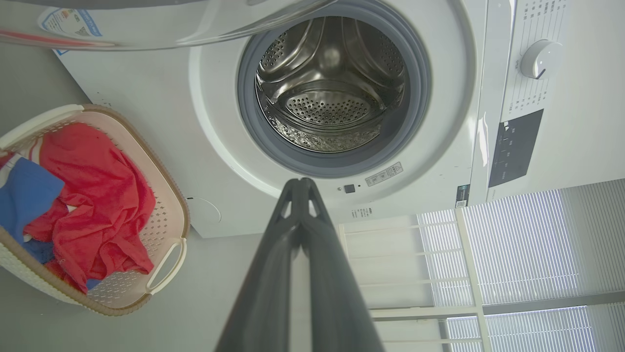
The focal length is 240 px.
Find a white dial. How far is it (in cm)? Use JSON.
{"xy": [539, 58], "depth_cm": 34.8}
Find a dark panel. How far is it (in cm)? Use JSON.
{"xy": [512, 147], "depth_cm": 45.5}
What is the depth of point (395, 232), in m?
1.81
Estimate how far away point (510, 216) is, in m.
1.44
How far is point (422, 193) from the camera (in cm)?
52.3
